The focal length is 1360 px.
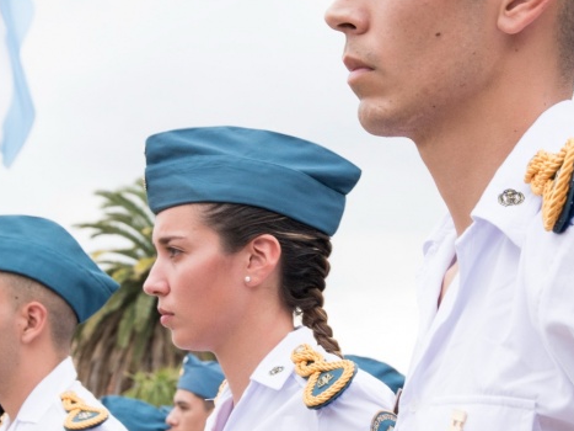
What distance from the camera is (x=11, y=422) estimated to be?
542 centimetres

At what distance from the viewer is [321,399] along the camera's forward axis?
3.84 meters

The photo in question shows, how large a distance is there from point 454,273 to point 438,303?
0.06m

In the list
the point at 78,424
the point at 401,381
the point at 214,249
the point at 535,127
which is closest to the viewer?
the point at 535,127

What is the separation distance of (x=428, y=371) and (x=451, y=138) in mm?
380

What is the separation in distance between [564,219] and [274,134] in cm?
264

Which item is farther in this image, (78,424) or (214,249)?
(78,424)

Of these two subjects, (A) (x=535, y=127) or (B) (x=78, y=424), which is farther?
(B) (x=78, y=424)

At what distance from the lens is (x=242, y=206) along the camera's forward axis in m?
4.29

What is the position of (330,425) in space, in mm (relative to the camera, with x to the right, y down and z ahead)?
(120, 588, 3874)

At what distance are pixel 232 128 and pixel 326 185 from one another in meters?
0.36

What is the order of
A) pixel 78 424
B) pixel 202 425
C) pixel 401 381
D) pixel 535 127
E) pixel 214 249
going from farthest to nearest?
pixel 202 425 → pixel 401 381 → pixel 78 424 → pixel 214 249 → pixel 535 127

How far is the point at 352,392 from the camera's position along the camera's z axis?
3.94m

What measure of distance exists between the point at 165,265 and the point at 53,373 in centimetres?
153

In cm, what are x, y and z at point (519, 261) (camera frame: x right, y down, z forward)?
(33, 7, 199)

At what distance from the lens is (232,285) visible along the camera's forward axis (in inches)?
166

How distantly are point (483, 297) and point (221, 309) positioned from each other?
2199 millimetres

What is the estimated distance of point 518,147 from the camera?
83.2 inches

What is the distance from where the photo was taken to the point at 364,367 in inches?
249

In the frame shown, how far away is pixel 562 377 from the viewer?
74.1 inches

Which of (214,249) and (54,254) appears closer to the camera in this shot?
(214,249)

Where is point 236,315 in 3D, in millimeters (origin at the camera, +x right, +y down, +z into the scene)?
(-155, 307, 4194)

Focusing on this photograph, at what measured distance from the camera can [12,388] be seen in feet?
18.2
